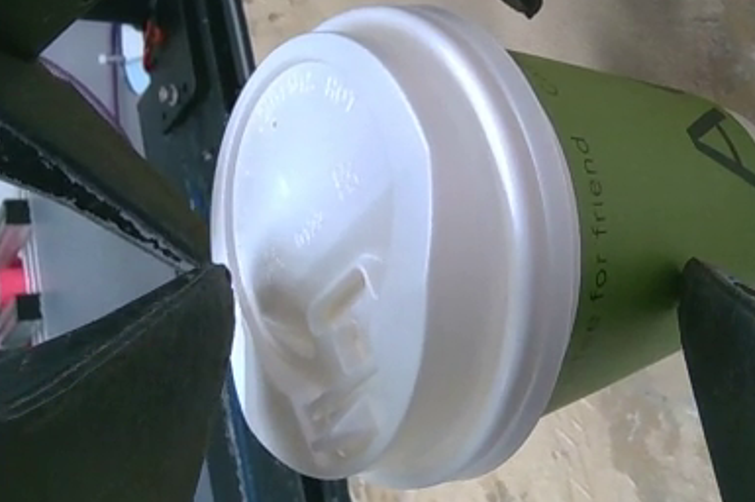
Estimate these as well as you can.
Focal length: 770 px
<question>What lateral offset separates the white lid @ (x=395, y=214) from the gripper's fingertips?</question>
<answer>Left: 8 mm.</answer>
